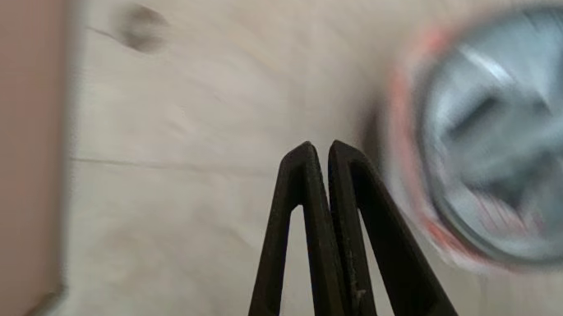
Can you tell how far the spot at column 90, row 213 is from the camera?
[A] 12.9 inches
[B] 28.2 inches
B
For this photo, is the spot at column 417, row 132 or the spot at column 113, row 198 closer to the camera?
[A] the spot at column 113, row 198
[B] the spot at column 417, row 132
B
How far away from the viewer does the spot at column 152, row 121 sit?
[A] 9.8 inches
[B] 28.6 inches
[C] 16.8 inches
[D] 48.8 inches
B
How much distance separates the camera from the spot at column 442, row 231?
[A] 31.0 inches
[B] 19.3 inches
[C] 12.0 inches
[D] 49.8 inches
B
Tell me the distance from the viewpoint to the spot at column 318, row 47.
[A] 43.9 inches
[B] 29.8 inches
B
